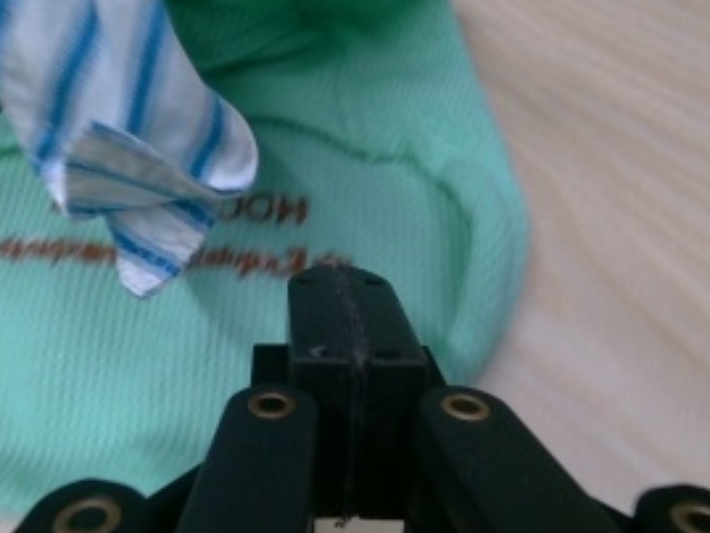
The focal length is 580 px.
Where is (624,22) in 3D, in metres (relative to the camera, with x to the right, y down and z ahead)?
(0.080, -0.074, 0.185)

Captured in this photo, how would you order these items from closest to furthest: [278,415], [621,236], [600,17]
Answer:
1. [278,415]
2. [621,236]
3. [600,17]

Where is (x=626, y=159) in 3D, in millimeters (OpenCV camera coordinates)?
(71, -28, 162)

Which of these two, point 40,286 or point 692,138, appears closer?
point 40,286

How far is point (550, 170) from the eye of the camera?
16.0 centimetres

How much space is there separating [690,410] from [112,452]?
126mm

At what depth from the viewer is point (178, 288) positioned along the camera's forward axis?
0.449 feet

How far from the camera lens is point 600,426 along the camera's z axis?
0.13 meters

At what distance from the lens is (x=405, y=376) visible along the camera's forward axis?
0.07 metres

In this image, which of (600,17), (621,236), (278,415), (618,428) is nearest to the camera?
(278,415)

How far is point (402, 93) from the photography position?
0.17 metres

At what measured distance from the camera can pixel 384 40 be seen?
170 millimetres

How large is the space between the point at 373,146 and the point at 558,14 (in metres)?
0.08

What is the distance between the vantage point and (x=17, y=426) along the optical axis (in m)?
0.12

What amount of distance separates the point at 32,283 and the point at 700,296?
162 mm

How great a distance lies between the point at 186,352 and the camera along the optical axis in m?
0.13

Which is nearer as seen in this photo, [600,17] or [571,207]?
[571,207]

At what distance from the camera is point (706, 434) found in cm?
13.2

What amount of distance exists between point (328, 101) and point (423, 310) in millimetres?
66

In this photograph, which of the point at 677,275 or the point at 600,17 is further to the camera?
the point at 600,17

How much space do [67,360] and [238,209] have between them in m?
0.06

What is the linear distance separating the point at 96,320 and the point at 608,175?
136 mm

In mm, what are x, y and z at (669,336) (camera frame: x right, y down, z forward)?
(71, 16, 141)
